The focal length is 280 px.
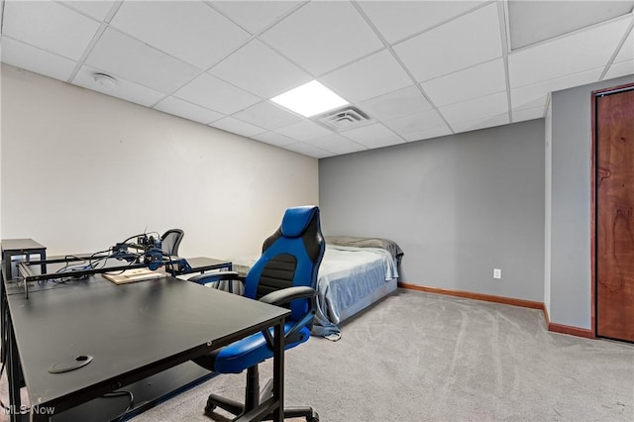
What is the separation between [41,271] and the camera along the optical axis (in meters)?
1.55

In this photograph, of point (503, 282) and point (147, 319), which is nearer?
point (147, 319)

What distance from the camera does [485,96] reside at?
283 cm

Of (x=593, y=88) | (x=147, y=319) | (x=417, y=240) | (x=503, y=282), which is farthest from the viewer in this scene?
(x=417, y=240)

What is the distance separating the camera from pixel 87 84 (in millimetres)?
2588

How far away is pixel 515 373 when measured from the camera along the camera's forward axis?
6.67 feet

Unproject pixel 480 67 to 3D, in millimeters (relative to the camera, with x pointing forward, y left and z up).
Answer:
(2293, -1340, 1170)

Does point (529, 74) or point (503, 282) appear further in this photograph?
point (503, 282)

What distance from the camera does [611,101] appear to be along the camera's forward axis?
254 cm

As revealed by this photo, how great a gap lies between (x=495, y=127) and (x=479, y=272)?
198 cm

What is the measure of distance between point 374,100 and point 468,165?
193 cm

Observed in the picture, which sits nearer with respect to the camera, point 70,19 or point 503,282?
point 70,19

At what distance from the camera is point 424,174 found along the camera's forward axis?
4328mm

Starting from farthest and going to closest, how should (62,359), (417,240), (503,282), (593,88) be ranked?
(417,240)
(503,282)
(593,88)
(62,359)

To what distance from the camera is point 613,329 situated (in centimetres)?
251

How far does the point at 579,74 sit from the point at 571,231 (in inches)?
55.1

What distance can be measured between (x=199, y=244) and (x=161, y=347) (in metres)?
3.05

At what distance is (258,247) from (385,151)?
2.64 meters

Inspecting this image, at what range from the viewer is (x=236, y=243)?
404 centimetres

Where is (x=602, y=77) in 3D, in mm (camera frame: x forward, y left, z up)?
(2492, -2539, 1184)

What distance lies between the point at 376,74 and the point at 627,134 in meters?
2.28

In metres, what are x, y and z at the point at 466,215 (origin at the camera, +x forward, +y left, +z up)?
(3.97, -2.11, -0.06)

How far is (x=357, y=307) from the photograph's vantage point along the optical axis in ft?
10.5
